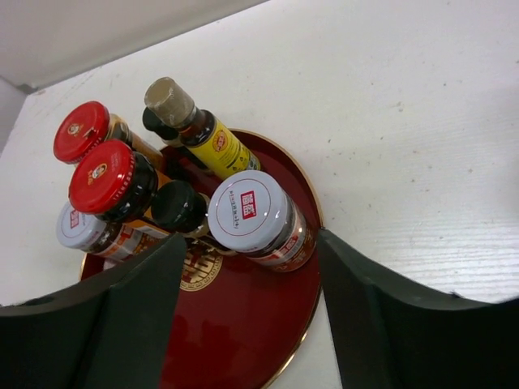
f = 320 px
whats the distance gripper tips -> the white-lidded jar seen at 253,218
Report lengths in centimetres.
That's about 7.7 centimetres.

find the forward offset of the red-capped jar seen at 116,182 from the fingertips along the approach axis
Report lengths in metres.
0.085 metres in the pointing direction.

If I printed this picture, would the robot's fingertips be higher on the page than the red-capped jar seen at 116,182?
No.

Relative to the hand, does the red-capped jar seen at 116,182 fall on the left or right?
Should be left.

